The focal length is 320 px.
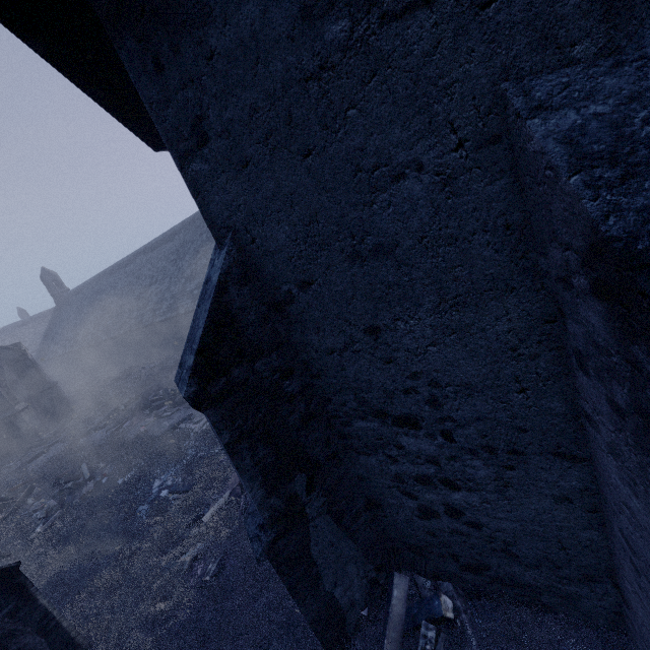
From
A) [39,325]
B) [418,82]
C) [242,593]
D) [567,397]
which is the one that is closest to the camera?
[418,82]

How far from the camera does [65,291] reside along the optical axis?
141ft

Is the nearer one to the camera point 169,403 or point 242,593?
point 242,593

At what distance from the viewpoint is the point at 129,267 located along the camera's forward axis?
1261 inches

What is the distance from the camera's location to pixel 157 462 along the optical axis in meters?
10.3

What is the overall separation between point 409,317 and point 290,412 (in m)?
1.60

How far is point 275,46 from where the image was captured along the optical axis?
6.93 feet

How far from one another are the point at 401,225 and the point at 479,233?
508 mm

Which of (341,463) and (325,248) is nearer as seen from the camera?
(325,248)

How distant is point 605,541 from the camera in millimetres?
2744

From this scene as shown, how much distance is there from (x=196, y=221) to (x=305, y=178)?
26465 mm

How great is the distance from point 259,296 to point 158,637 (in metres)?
5.61

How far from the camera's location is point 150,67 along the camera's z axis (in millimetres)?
2586

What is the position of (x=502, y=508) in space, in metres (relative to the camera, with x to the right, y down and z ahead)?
(1.68, 1.74, 3.09)

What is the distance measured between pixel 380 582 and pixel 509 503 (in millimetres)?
2243

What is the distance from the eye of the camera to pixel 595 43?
1.51m

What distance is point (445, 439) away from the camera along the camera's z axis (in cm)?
301

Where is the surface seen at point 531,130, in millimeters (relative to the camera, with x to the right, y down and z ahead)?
(989, -931, 1556)

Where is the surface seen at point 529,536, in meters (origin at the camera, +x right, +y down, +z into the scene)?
(1.95, 2.02, 3.10)

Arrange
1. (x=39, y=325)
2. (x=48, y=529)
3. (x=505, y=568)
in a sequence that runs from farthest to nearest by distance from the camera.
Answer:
1. (x=39, y=325)
2. (x=48, y=529)
3. (x=505, y=568)

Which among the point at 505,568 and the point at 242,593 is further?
the point at 242,593

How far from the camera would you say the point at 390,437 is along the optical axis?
10.9ft

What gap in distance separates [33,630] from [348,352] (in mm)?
6405
